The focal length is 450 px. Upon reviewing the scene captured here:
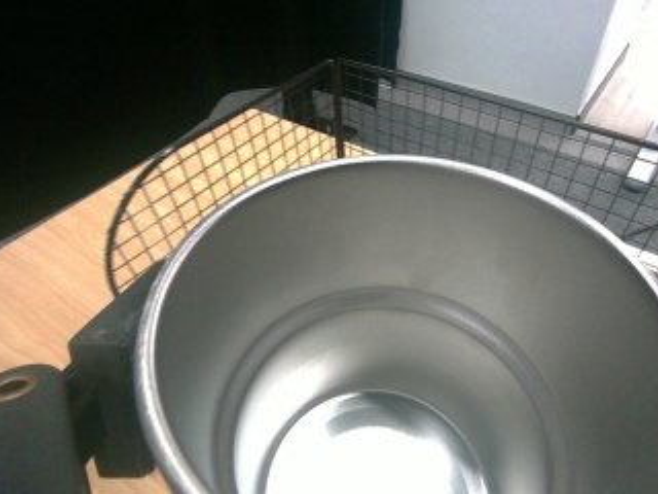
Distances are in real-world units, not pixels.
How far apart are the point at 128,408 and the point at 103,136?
1.360 meters

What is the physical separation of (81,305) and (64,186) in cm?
99.4

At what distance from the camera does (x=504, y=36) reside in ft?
5.071

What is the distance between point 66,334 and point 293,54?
56.91 inches

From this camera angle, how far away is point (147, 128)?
1.348 m

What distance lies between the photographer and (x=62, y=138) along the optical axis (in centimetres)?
116.7

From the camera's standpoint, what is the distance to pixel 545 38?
1476 mm

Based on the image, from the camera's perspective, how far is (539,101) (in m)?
1.605

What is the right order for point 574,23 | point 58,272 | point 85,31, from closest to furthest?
1. point 58,272
2. point 85,31
3. point 574,23

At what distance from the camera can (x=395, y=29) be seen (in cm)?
170.2

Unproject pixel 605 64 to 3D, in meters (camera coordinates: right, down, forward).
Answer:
(1.035, -0.681, 1.605)

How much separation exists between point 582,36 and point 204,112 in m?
1.266

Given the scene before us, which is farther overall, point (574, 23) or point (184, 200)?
point (574, 23)

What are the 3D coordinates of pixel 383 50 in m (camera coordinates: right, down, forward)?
(0.210, -0.749, 1.690)

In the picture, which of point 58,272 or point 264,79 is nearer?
point 58,272

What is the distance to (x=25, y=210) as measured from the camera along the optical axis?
1.169 meters

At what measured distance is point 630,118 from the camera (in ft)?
5.281
